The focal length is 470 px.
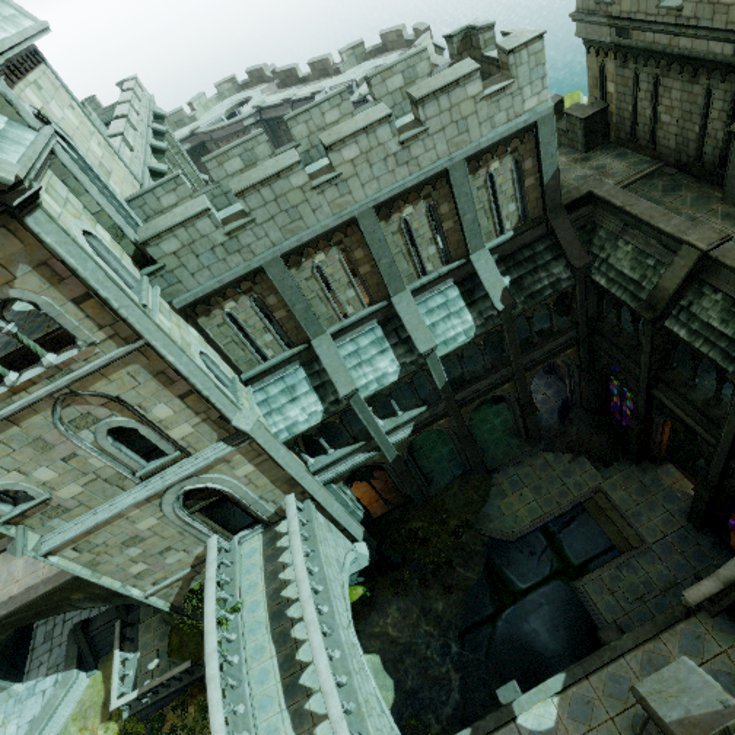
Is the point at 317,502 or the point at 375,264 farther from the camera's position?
the point at 317,502

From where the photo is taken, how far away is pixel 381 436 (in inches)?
747

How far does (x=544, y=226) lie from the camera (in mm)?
16893

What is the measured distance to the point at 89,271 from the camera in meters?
10.8

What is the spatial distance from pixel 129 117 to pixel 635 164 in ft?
72.3

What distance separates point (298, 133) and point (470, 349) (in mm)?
11332

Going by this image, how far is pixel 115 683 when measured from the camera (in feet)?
68.0

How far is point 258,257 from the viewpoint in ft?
46.8

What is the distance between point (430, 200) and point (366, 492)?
49.8 feet

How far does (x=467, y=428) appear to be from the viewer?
68.2 ft

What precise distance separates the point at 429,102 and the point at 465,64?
148cm

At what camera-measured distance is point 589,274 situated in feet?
55.4

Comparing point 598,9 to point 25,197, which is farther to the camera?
point 598,9

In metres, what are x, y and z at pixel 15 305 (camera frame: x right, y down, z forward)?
(-11.51, -2.04, 16.46)

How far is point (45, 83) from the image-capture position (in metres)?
14.6

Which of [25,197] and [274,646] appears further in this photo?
[274,646]

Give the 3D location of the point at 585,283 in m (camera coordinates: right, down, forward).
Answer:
(8.35, -3.20, 17.17)

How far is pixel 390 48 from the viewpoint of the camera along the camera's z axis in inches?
1550

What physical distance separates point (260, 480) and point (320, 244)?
8.28 m

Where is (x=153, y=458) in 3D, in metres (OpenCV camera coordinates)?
(-6.55, 2.83, 15.07)

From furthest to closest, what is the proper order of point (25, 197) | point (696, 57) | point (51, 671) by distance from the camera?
point (51, 671)
point (696, 57)
point (25, 197)

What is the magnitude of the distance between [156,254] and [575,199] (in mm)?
14074

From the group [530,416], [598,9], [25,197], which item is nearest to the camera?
[25,197]
